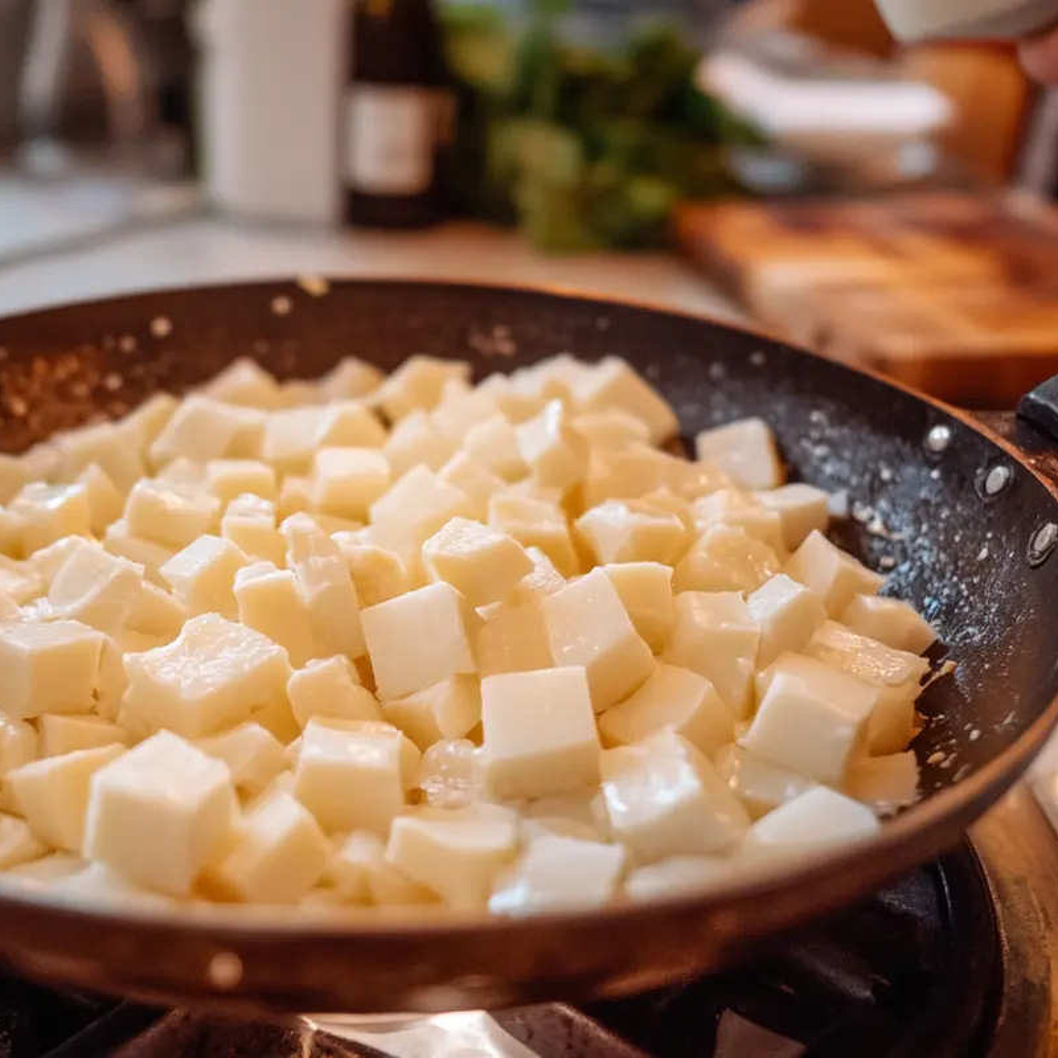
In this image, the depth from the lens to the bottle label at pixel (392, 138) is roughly 134.2 cm.
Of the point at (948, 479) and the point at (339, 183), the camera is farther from the point at (339, 183).
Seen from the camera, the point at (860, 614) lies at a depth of 77.3 cm.
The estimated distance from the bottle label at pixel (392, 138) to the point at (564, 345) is 43.2 cm.
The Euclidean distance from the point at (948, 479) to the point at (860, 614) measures 8.5 cm.
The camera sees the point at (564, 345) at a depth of 96.4 cm.
